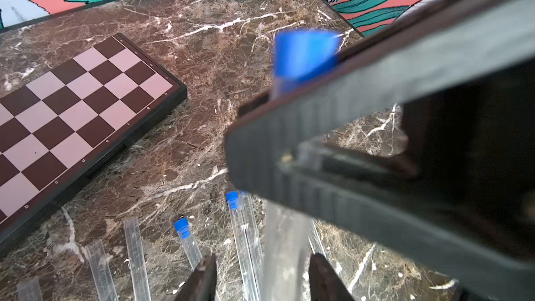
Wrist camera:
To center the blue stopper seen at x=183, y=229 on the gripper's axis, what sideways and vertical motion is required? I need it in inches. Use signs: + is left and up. +3.6, -4.9
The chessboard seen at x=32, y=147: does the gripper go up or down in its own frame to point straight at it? down
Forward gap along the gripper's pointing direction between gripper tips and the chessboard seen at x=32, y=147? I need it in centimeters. 16.3
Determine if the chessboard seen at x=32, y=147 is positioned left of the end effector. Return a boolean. True
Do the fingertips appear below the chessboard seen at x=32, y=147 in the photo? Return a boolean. True
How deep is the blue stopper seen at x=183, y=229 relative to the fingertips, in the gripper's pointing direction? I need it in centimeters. 13.0
